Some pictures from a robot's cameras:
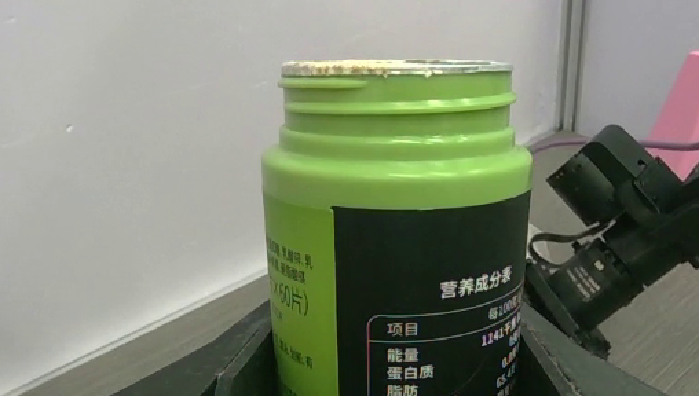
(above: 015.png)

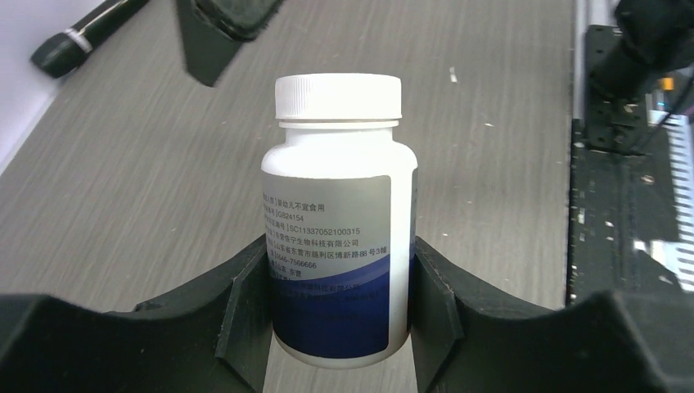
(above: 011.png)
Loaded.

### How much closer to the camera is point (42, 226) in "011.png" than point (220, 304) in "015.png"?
26.9 cm

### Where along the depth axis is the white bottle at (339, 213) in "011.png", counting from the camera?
about 9.6 cm

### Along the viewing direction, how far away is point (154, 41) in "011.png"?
about 54.4 cm

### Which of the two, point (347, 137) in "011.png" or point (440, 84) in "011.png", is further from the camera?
point (440, 84) in "011.png"

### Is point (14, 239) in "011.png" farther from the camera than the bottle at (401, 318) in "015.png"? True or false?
true

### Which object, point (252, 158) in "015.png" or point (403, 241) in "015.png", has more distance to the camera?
point (252, 158) in "015.png"

